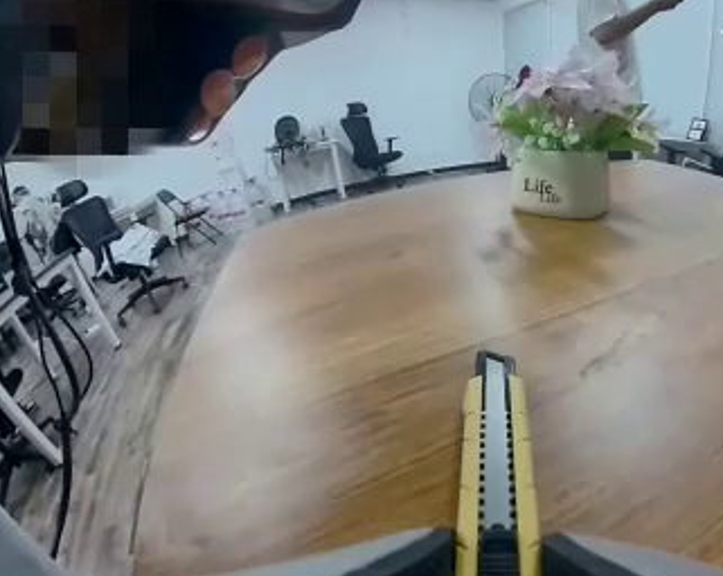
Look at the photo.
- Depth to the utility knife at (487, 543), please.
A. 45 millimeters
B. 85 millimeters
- B.
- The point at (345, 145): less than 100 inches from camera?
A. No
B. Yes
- A.
